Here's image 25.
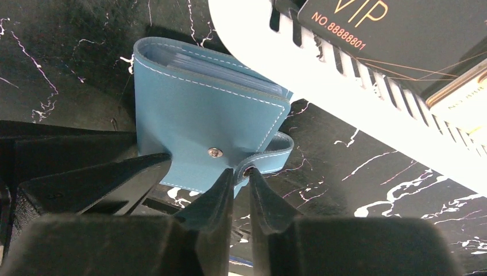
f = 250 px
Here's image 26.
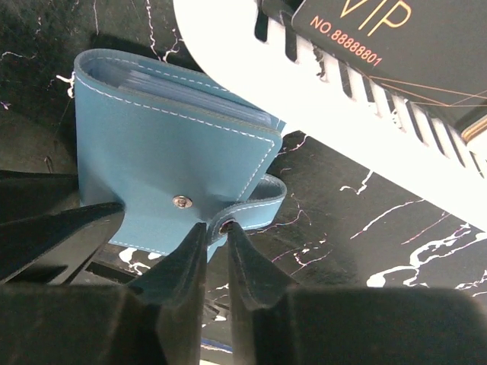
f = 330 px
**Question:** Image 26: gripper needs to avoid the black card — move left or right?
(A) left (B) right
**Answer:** (A) left

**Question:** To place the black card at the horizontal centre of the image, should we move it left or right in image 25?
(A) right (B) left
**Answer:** (B) left

